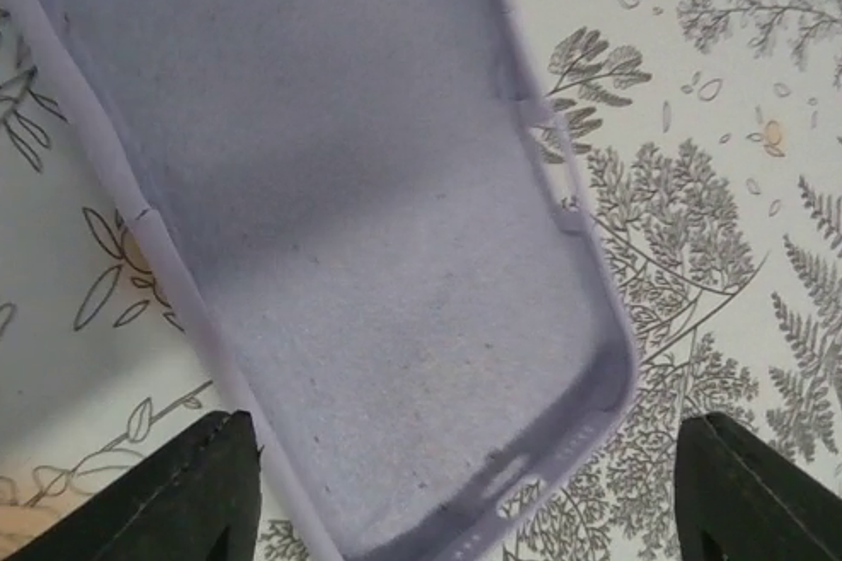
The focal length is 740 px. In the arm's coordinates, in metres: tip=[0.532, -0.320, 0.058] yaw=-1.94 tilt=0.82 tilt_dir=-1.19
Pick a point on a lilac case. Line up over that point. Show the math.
Lilac case: pixel (275, 40)
Where the gripper would land: (327, 401)
Error right in the image ~ -0.011 m
Error up in the image ~ 0.062 m
Image right, in the arm's axes = (cos(yaw), sin(yaw)) = (cos(-1.94), sin(-1.94)) = (-0.361, -0.933)
Image up, in the arm's axes = (-sin(yaw), cos(yaw)) = (0.933, -0.361)
Move = error right * image right + error up * image up = -0.011 * (-0.361, -0.933) + 0.062 * (0.933, -0.361) = (0.062, -0.012) m
Target = tip + move = (0.532, -0.320) + (0.062, -0.012) = (0.594, -0.332) m
Length of the move = sqrt(0.062**2 + (-0.012)**2) = 0.063 m
Lined up before moving (within 0.02 m)? 0.063 >= 0.02, so no
